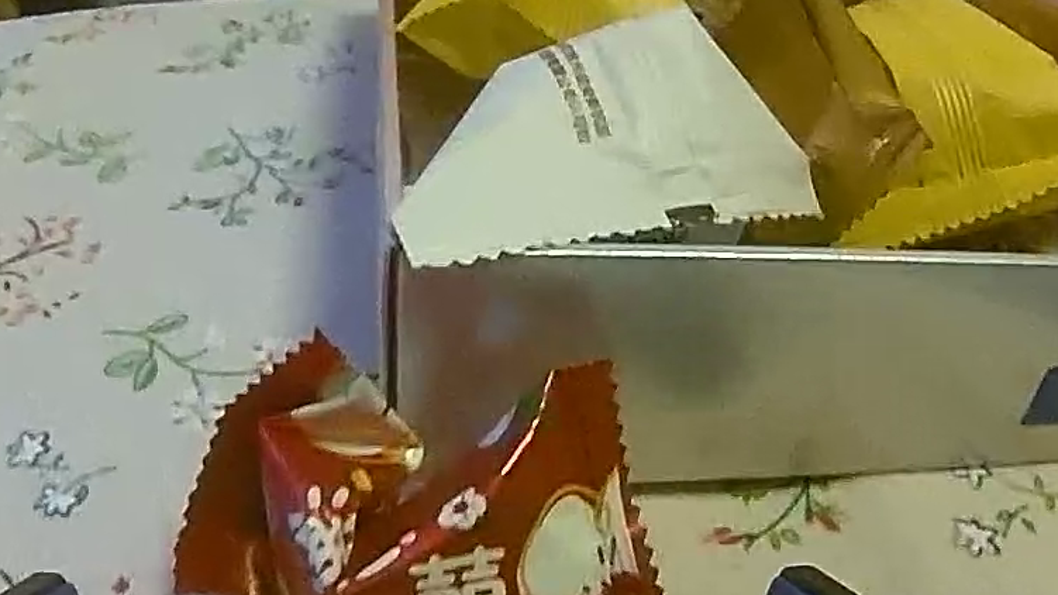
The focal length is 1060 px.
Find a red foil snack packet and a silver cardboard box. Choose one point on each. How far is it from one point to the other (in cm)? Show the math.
Red foil snack packet: pixel (493, 573), depth ≈ 12.6 cm
Silver cardboard box: pixel (760, 363), depth ≈ 15.2 cm
Offset across the image ≈ 4.8 cm
Depth offset = 15.2 - 12.6 = 2.6 cm
Straight-line distance = sqrt(offset across the image^2 + depth offset^2) = sqrt(4.8^2 + 2.6^2) = 5.5 cm
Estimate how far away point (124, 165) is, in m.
0.254
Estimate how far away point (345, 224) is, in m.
0.233
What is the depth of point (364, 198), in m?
0.242
